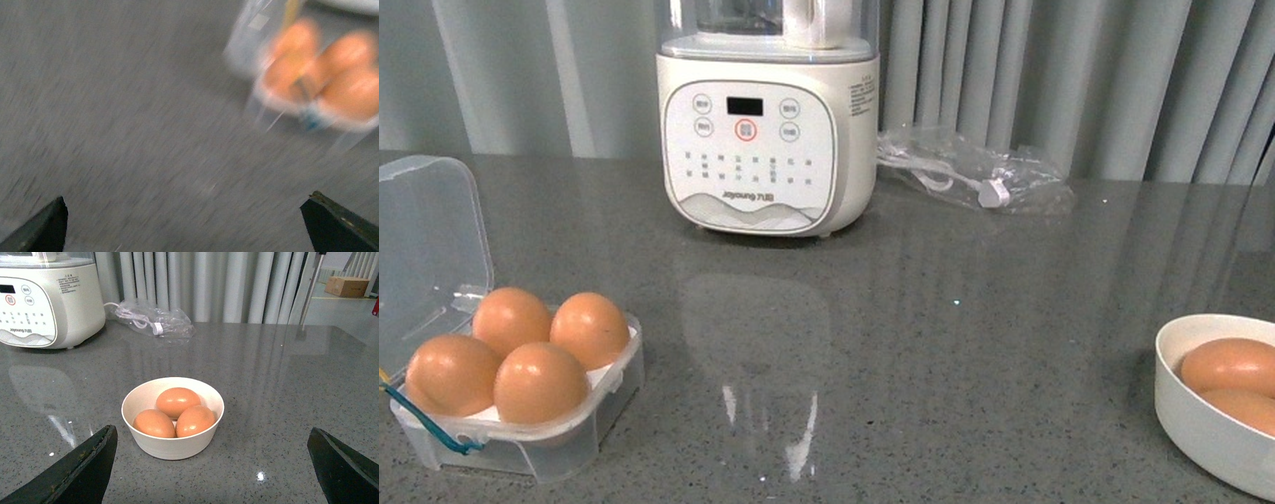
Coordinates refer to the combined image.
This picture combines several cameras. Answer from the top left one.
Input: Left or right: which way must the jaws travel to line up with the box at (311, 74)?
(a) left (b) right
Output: b
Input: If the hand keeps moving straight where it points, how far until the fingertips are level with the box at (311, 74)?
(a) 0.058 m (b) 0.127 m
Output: b
